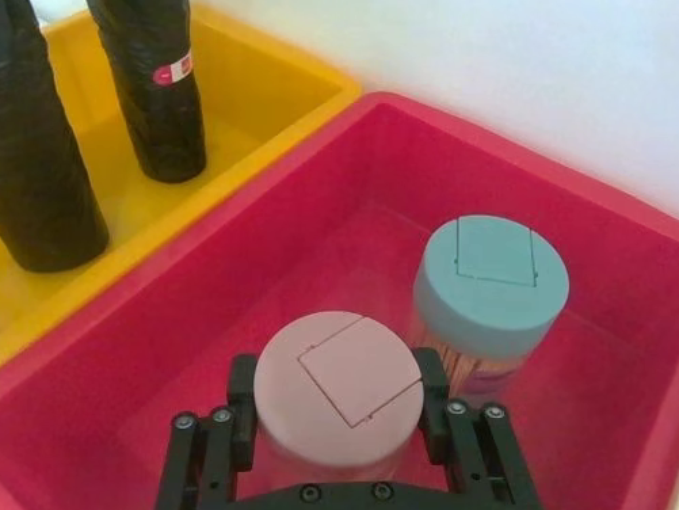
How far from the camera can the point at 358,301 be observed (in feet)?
0.881

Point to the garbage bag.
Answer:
(12, 148)

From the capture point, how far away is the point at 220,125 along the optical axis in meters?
0.347

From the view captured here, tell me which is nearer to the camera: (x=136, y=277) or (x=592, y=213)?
(x=136, y=277)

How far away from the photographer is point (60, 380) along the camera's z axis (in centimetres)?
17.4

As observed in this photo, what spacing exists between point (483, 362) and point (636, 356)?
10.9cm

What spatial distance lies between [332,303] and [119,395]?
108mm

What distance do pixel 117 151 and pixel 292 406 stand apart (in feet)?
0.813

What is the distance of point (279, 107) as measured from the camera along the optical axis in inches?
12.20

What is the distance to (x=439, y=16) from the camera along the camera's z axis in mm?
253

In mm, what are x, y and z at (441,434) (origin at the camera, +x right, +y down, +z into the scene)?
(27, 48, 144)

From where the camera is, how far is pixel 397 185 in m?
0.292

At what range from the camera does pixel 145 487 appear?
20.6 centimetres

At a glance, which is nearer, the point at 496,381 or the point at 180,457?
the point at 180,457

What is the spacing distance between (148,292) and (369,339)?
84 millimetres

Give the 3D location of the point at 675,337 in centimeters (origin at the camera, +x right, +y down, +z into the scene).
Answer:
(12.9, 3.2, 21.0)

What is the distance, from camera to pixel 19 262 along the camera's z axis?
262 mm

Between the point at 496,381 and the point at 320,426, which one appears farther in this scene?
the point at 496,381
